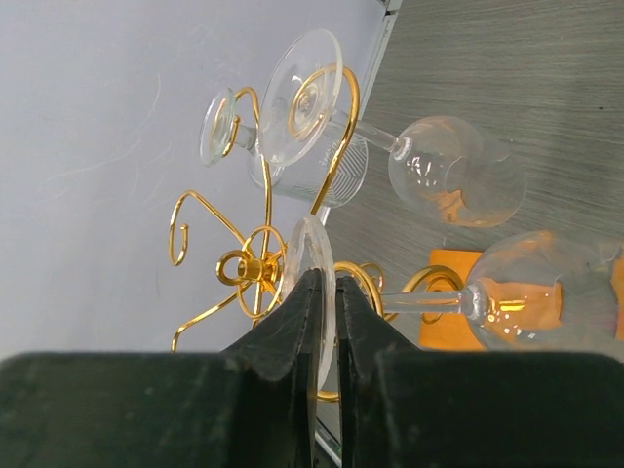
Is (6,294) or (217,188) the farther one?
(217,188)

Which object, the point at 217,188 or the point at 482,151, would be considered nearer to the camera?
the point at 482,151

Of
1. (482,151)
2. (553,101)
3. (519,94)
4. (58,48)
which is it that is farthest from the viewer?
(58,48)

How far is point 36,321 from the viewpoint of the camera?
1.960ft

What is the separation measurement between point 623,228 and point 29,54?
2.183 feet

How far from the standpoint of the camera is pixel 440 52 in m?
0.588

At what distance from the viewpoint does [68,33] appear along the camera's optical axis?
521mm

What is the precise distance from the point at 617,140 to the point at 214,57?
1.719 ft

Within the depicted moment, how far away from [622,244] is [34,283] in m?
0.689

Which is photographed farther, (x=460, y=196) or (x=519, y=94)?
(x=519, y=94)

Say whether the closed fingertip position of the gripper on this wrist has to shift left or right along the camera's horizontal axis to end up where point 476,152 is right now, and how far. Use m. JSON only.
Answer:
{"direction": "right", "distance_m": 0.097}

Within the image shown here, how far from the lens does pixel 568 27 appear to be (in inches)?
17.55

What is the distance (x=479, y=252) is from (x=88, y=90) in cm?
52.3

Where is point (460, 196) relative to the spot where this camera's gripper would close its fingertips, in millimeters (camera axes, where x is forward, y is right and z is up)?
(117, 90, 41)

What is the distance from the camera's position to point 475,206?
27.7 cm

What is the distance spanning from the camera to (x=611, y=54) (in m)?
0.406

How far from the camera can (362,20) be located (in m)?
0.738

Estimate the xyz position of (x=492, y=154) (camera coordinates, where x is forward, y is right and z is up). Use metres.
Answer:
(0.268, 0.118, 0.052)

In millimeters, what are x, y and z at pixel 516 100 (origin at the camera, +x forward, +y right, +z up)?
(481, 241, 157)

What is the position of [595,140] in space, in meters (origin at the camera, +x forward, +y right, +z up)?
(0.404, 0.285, 0.094)

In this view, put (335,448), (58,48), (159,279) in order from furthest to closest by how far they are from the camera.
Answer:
(159,279), (335,448), (58,48)

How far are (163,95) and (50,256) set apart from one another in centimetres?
26.7

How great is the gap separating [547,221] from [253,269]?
33.7 cm

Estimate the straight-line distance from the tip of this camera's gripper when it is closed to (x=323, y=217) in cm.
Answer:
58.4

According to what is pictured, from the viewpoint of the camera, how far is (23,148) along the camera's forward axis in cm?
53.2

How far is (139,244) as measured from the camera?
2.110 feet

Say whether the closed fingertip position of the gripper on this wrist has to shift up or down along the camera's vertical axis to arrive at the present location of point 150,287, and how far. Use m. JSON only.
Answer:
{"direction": "down", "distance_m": 0.066}
